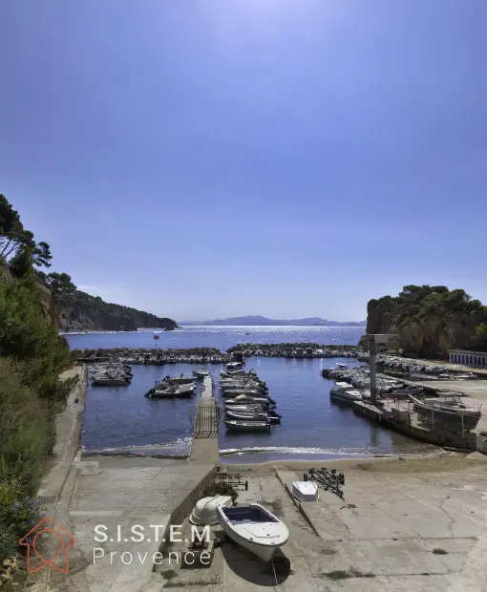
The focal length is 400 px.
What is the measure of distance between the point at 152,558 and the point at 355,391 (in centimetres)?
3870

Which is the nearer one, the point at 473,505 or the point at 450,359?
the point at 473,505

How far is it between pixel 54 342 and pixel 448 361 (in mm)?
74424

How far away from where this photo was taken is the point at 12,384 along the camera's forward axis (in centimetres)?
1266

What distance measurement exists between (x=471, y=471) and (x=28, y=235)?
6663 cm

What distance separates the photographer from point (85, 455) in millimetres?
21219

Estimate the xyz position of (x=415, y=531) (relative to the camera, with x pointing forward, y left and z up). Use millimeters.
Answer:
(11422, -4929, -6731)

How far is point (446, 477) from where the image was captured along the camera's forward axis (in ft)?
61.2

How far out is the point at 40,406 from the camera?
18.0 meters

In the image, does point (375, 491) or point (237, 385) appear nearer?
point (375, 491)

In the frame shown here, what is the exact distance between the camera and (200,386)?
182 ft

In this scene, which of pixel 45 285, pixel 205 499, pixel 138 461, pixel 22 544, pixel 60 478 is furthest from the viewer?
pixel 45 285

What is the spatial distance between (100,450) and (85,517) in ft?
49.3

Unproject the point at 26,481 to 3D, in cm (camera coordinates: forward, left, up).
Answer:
(938, 510, -436)

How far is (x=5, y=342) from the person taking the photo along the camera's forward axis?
17922mm

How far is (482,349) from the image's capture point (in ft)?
243

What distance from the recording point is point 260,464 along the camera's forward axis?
71.9 feet

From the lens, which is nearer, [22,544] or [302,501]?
[22,544]

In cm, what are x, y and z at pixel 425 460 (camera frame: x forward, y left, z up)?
(2281, -1039, -941)

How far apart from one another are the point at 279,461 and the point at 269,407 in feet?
47.8

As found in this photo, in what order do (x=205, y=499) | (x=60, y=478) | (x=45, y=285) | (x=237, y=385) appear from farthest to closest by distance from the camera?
(x=45, y=285)
(x=237, y=385)
(x=60, y=478)
(x=205, y=499)

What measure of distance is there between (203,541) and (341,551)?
3452 mm

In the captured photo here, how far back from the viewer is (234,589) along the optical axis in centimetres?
818
